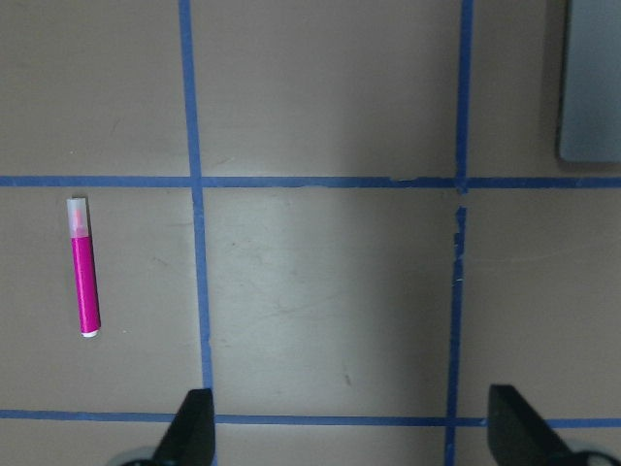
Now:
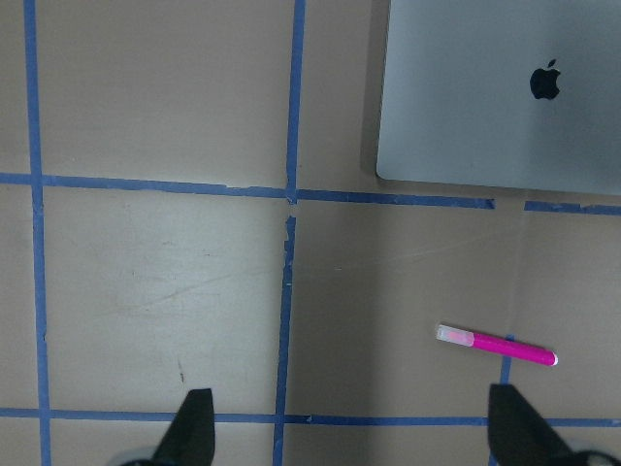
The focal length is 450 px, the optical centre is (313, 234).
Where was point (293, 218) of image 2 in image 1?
[463, 209]
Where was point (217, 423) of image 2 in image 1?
[384, 427]
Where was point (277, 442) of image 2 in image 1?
[445, 446]
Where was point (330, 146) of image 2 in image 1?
[505, 126]
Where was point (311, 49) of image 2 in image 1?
[485, 22]
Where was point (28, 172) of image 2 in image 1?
[188, 174]
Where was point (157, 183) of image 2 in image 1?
[319, 178]
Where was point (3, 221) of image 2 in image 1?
[166, 227]
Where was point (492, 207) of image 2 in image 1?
out of view
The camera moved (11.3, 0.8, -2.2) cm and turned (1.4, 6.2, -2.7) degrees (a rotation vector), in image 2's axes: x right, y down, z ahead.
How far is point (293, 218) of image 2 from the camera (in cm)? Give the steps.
Same point in image 1: (463, 209)
Lens distortion: small
Without the rotation = (463, 209) rotated by (-1.4, -6.2, 2.7) degrees = (411, 226)
Parallax in x = 411 - 293 = 118 px
Pixels from centre = 411 - 313 = 98 px
Depth = (focal length * move right - pixels from centre * move ahead) / parallax = (450 * 11.3 - 98 * (-2.2)) / 118 = (5085 - (-215.6)) / 118 = 5300.6 / 118 = 44.9 cm
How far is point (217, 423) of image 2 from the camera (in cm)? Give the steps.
Same point in image 1: (384, 427)
Lens distortion: small
Without the rotation = (384, 427) rotated by (-1.4, -6.2, 2.7) degrees = (326, 440)
Parallax in x = 326 - 217 = 109 px
Pixels from centre = 326 - 313 = 13 px
Depth = (focal length * move right - pixels from centre * move ahead) / parallax = (450 * 11.3 - 13 * (-2.2)) / 109 = (5085 - (-28.6)) / 109 = 5113.6 / 109 = 46.9 cm
